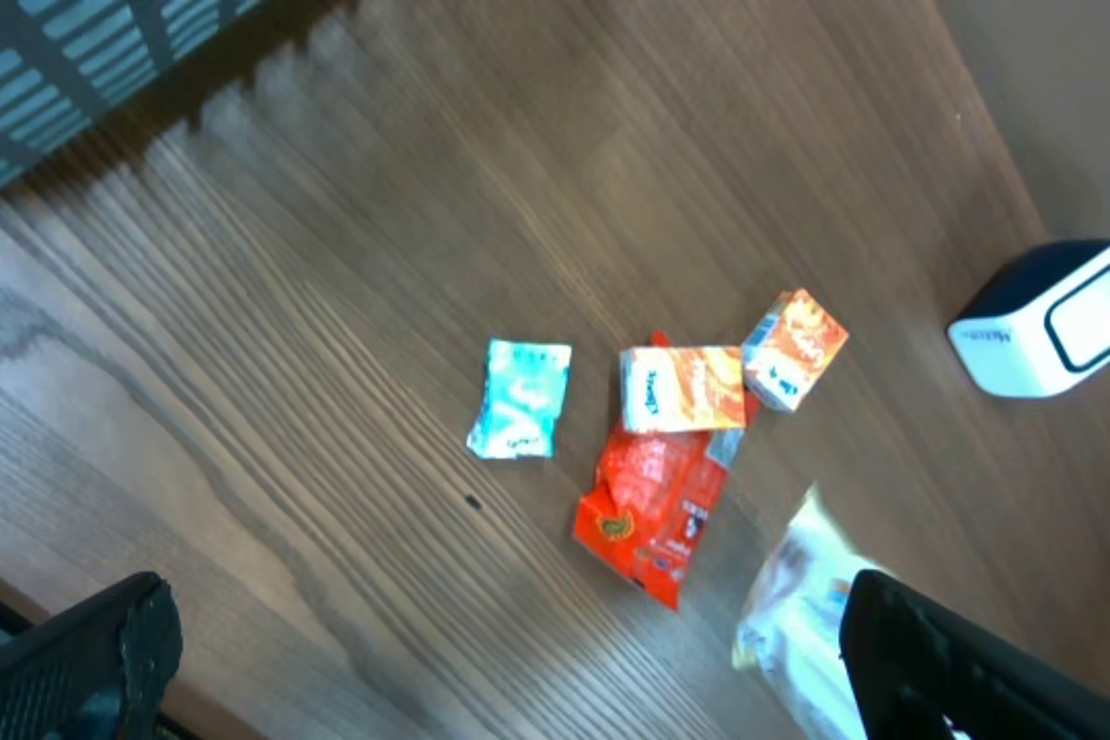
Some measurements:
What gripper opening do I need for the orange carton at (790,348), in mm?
The width of the orange carton at (790,348) is 76 mm.
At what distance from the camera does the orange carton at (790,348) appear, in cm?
The orange carton at (790,348) lies at roughly 46.7 cm from the camera.
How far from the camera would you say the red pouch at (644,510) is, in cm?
The camera sees the red pouch at (644,510) at a depth of 43.2 cm.
